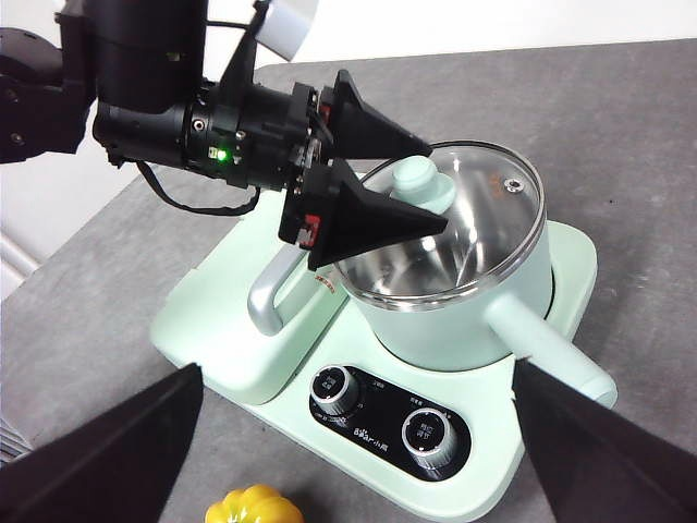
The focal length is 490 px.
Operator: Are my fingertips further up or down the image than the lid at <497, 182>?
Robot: down
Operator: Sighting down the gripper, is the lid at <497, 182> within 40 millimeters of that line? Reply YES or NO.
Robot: NO
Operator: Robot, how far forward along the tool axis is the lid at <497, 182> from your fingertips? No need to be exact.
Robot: about 24 centimeters
